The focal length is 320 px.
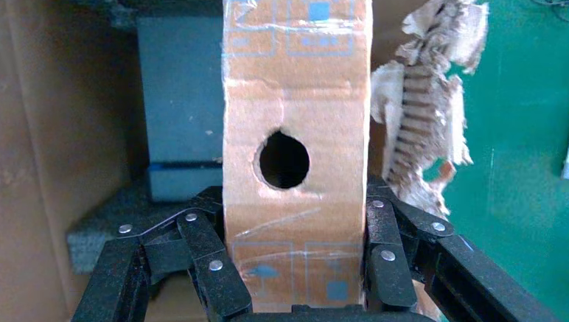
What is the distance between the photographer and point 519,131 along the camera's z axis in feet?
1.236

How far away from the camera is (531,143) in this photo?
1.252ft

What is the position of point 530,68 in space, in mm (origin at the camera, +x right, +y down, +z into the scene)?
(279, -105, 357)

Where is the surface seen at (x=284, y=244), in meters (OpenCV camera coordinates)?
(0.000, 0.029, 0.112)

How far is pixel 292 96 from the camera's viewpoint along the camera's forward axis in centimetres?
10.5

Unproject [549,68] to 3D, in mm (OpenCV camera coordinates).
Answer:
(302, -106, 358)

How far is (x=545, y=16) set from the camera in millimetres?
342

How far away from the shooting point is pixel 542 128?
377mm

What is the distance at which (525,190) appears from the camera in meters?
0.398

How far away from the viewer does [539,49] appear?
35.1 cm

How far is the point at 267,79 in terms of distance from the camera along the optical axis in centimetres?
10.5

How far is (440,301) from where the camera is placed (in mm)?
102
